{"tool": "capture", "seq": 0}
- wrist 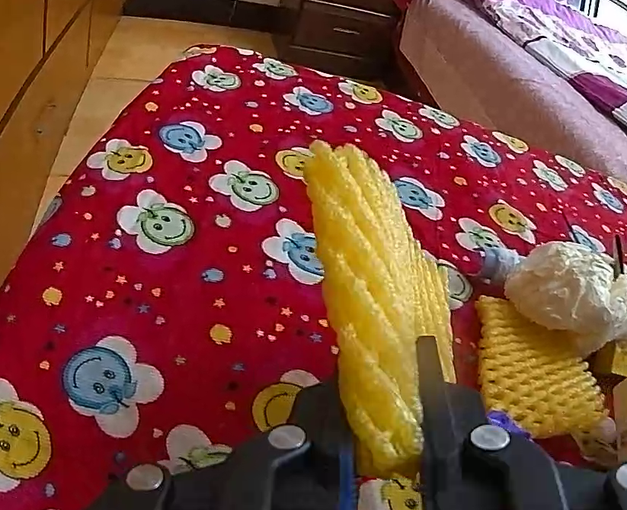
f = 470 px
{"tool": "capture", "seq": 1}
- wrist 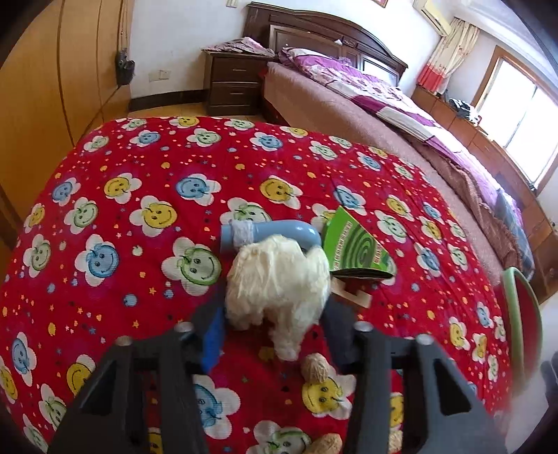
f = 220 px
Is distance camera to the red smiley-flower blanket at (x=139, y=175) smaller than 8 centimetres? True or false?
False
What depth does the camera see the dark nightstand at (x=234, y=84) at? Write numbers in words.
One hundred twenty-seven centimetres
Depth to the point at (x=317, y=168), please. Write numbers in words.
Twenty-three centimetres
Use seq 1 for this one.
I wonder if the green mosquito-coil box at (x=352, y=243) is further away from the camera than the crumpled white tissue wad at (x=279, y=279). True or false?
True
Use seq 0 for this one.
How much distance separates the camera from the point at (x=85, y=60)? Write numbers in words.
One hundred seven centimetres
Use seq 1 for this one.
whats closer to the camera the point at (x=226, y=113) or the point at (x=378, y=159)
The point at (x=378, y=159)
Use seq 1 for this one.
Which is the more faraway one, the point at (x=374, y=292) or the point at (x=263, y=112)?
The point at (x=263, y=112)
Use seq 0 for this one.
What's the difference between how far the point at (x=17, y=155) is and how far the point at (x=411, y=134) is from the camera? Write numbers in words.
Twenty-eight centimetres
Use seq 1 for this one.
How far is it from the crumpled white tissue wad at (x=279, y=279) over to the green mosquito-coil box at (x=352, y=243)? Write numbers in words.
Nine centimetres
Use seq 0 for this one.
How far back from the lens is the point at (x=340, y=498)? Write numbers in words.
Seven centimetres
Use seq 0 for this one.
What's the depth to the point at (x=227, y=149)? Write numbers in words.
Twenty-eight centimetres
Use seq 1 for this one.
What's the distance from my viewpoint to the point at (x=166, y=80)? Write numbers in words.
One hundred twenty-five centimetres
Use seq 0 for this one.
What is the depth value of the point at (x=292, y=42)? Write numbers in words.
One hundred sixty-one centimetres
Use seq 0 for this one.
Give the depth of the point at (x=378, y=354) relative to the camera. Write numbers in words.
Nine centimetres
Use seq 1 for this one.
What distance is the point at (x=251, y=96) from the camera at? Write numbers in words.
One hundred thirty-nine centimetres
